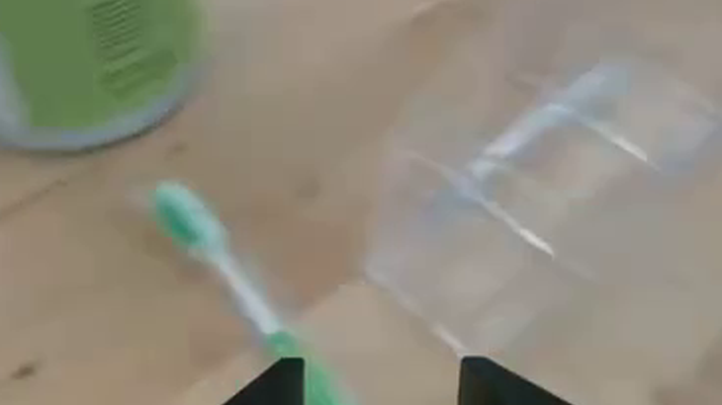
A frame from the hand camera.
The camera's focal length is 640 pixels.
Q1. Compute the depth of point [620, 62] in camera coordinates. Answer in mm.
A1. 312

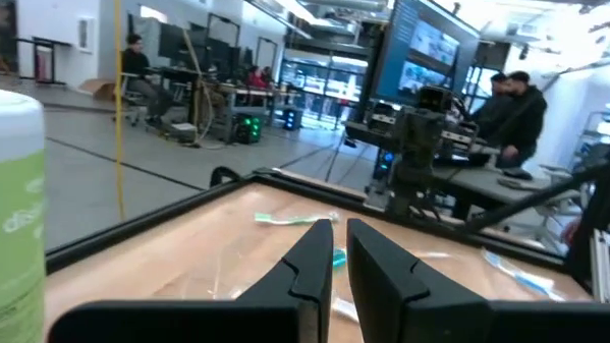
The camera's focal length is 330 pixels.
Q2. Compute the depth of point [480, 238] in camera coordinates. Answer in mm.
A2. 710

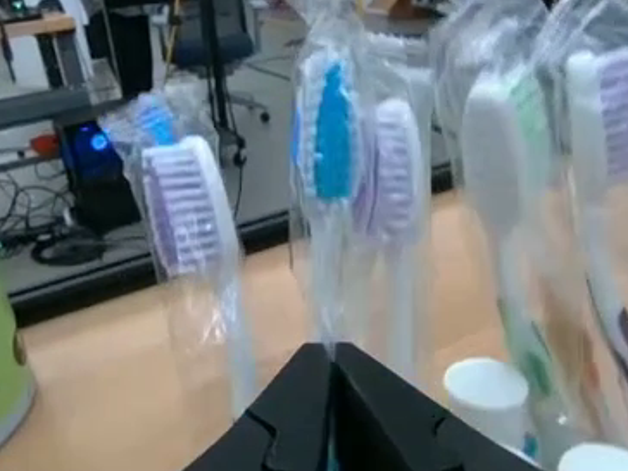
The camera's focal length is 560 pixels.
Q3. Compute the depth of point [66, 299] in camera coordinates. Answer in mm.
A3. 353

